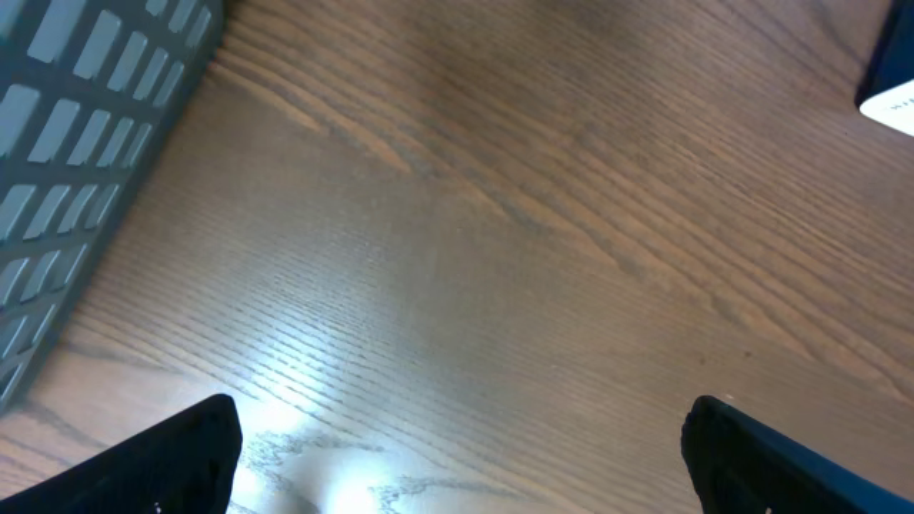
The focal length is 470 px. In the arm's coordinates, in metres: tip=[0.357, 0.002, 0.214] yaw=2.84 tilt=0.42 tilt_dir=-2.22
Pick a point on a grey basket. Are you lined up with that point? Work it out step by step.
Grey basket: pixel (103, 57)
Going straight down, the gripper lands at: (409, 285)
Offset right in the image ≈ -0.126 m
Offset up in the image ≈ 0.105 m
Image right, in the arm's axes = (cos(yaw), sin(yaw)) = (cos(2.84), sin(2.84)) = (-0.955, 0.297)
Image up, in the arm's axes = (-sin(yaw), cos(yaw)) = (-0.297, -0.955)
Move = offset right · image right + offset up · image up = -0.126 · (-0.955, 0.297) + 0.105 · (-0.297, -0.955) = (0.089, -0.138) m
New position = tip + move = (0.357, 0.002) + (0.089, -0.138) = (0.446, -0.136) m
Length of the move = √(0.089² + (-0.138)²) = 0.164 m
Lined up (within 0.02 m)? 0.164 ≥ 0.02, so no
